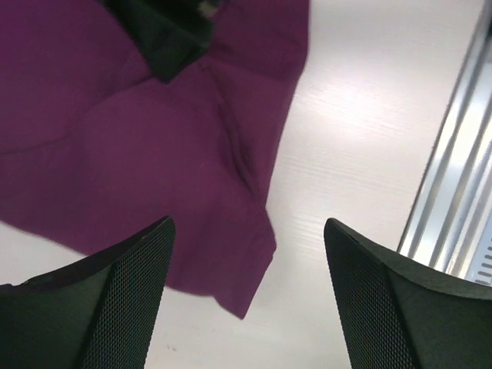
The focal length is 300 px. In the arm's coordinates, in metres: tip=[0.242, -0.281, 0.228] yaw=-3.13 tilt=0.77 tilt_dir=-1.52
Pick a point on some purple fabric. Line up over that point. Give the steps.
Purple fabric: at (110, 150)
Going straight down, the gripper lands at: (257, 189)
Error right in the picture ≈ -0.164 m
Error up in the picture ≈ 0.042 m
Picture right, in the arm's axes = (cos(yaw), sin(yaw)) = (cos(-3.13), sin(-3.13)) = (-1.000, -0.012)
Picture up, in the arm's axes = (-sin(yaw), cos(yaw)) = (0.012, -1.000)
Move = error right · picture right + error up · picture up = -0.164 · (-1.000, -0.012) + 0.042 · (0.012, -1.000) = (0.165, -0.040) m
Target = tip + move = (0.242, -0.281) + (0.165, -0.040) = (0.407, -0.321) m
Length of the move = √(0.165² + (-0.040)²) = 0.170 m
Lined up to begin with (within 0.02 m)? 0.170 ≥ 0.02, so no
